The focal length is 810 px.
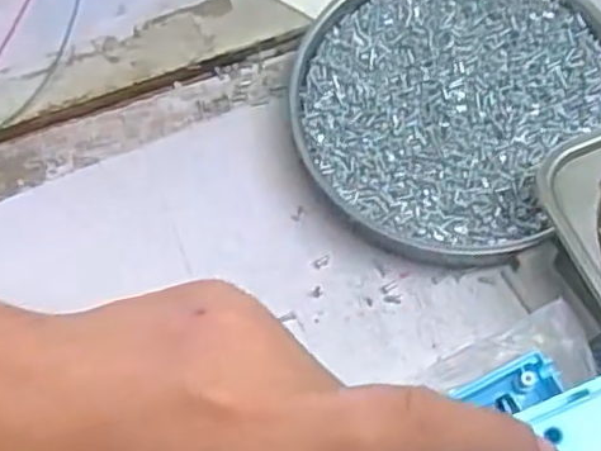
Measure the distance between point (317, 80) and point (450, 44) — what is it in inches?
2.44

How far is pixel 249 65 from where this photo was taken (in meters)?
0.37

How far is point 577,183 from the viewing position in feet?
0.94

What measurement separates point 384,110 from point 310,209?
0.172ft

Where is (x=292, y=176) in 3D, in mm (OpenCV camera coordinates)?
(-3, -20, 342)

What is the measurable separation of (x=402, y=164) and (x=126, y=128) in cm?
12.2

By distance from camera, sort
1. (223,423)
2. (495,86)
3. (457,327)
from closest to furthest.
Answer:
(223,423)
(457,327)
(495,86)

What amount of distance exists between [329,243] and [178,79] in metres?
0.10

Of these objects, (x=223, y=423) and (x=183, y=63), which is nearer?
(x=223, y=423)

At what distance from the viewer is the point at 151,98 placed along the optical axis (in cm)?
36.4

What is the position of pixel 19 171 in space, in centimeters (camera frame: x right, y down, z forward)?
(-11.9, -2.3, 35.3)

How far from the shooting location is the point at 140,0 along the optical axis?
1.241ft

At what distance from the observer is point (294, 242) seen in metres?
0.33

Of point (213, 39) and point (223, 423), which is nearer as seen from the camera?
point (223, 423)

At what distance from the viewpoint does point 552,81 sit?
33.8 centimetres

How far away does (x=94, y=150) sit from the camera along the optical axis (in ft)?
1.17

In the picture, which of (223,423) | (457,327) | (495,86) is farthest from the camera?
(495,86)

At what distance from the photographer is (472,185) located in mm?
323

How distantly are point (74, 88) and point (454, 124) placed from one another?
16.4 cm

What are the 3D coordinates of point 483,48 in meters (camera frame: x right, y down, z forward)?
(0.079, -0.076, 0.350)

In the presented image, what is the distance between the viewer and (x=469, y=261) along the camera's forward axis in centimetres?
31.6

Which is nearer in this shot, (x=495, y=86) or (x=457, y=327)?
(x=457, y=327)

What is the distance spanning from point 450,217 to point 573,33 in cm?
9.8
